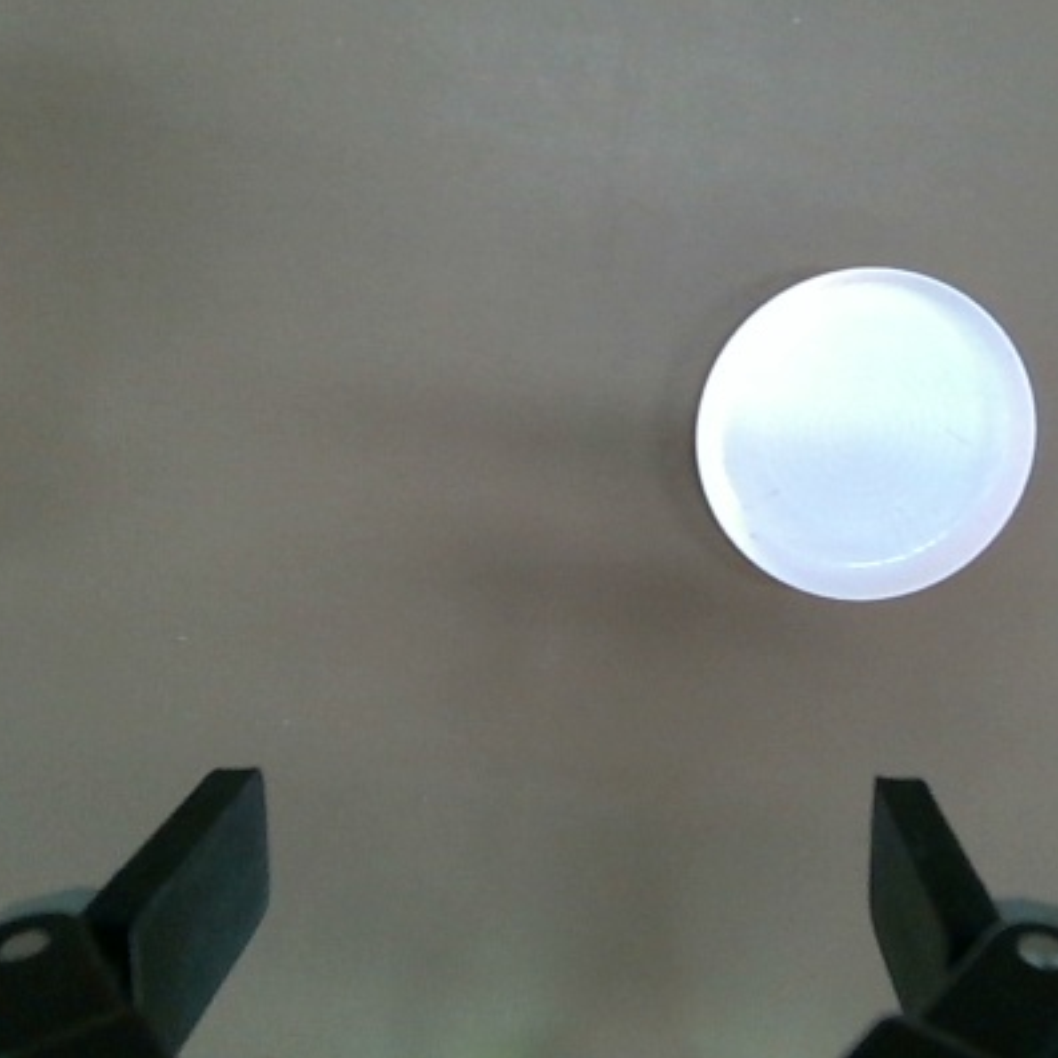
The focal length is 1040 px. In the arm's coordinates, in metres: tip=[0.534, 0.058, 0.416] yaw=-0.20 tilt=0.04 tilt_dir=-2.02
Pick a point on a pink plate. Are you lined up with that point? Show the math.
Pink plate: at (870, 438)
Spot straight below the gripper: (627, 414)
Error right in the picture ~ 0.136 m
Error up in the picture ~ -0.014 m
Picture right, in the arm's axes = (cos(yaw), sin(yaw)) = (cos(-0.20), sin(-0.20)) = (0.980, -0.199)
Picture up, in the arm's axes = (-sin(yaw), cos(yaw)) = (0.199, 0.980)
Move = error right * picture right + error up * picture up = 0.136 * (0.980, -0.199) + (-0.014) * (0.199, 0.980) = (0.130, -0.041) m
New position = tip + move = (0.534, 0.058) + (0.130, -0.041) = (0.664, 0.017) m
Length of the move = sqrt(0.130**2 + (-0.041)**2) = 0.136 m
Lined up (within 0.02 m)? 0.136 >= 0.02, so no
